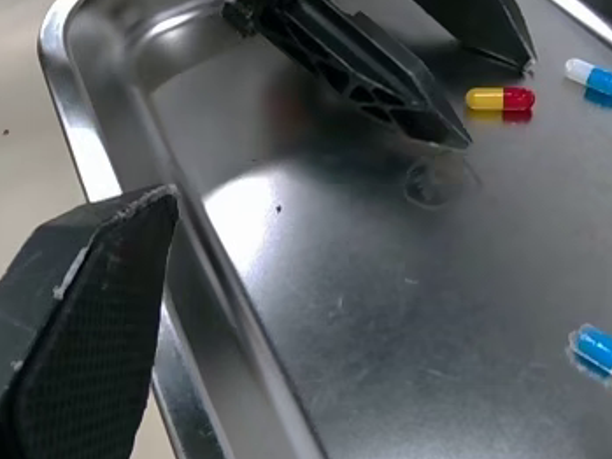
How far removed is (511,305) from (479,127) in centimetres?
6.6

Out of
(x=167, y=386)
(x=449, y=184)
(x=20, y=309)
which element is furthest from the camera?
(x=449, y=184)

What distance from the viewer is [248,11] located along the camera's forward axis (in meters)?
0.212

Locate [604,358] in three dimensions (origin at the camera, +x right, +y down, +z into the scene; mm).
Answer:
(74, 32, 170)

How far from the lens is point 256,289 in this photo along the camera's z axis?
0.668 feet

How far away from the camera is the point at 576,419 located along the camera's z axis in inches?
6.58

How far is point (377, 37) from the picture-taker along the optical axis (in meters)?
0.201

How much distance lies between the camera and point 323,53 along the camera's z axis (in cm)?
20.8

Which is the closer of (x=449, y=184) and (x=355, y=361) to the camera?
(x=355, y=361)

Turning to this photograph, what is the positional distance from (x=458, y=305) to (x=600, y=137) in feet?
0.250

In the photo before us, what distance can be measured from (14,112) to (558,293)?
0.677 ft

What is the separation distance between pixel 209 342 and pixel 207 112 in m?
0.097

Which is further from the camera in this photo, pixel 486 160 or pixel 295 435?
pixel 486 160

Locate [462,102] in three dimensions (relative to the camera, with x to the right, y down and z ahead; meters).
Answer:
(0.054, -0.044, 0.232)

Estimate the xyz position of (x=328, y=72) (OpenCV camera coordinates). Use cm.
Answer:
(0.7, -5.0, 21.5)

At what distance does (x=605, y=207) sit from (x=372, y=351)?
0.268 ft

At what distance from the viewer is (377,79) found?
200 millimetres

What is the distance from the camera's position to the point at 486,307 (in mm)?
188

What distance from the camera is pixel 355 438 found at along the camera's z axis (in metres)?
0.175

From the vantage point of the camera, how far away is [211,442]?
0.513 ft

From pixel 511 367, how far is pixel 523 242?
0.126ft

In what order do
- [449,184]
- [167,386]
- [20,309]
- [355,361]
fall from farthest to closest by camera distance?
[449,184], [355,361], [167,386], [20,309]

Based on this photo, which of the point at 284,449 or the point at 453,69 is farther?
the point at 453,69
